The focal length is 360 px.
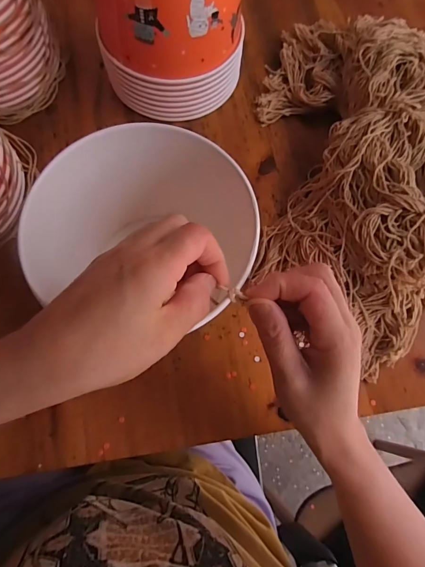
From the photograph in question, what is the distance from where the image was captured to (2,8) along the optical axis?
0.33 meters

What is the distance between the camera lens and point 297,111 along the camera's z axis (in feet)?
1.43

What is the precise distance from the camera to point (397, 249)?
0.33 meters

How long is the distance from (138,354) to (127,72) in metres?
0.33

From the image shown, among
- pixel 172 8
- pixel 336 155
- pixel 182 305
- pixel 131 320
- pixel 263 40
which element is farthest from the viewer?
pixel 263 40

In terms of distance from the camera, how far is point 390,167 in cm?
34.9

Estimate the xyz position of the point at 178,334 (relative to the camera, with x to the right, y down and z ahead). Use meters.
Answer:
(-0.019, 0.027, 0.202)

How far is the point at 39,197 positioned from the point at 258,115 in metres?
0.29

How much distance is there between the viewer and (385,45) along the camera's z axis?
388 mm

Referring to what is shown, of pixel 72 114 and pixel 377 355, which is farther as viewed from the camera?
pixel 72 114

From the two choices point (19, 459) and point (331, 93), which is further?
point (331, 93)

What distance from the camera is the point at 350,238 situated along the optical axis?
34.7 cm

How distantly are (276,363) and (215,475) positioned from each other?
27.6cm

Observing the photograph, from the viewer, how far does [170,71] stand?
1.183 ft

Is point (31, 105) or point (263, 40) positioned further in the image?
point (263, 40)

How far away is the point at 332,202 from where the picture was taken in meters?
0.36

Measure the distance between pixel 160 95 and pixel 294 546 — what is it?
1.789 feet

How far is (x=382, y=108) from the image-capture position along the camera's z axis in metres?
0.38

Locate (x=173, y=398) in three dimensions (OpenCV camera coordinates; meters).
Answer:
(-0.038, 0.108, 0.351)

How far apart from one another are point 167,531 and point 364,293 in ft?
0.86

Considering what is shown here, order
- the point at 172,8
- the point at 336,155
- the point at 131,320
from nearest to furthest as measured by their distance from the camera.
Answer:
the point at 131,320 → the point at 172,8 → the point at 336,155

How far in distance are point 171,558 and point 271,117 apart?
44.2cm

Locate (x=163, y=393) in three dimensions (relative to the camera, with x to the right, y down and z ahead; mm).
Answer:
(-47, 103, 352)
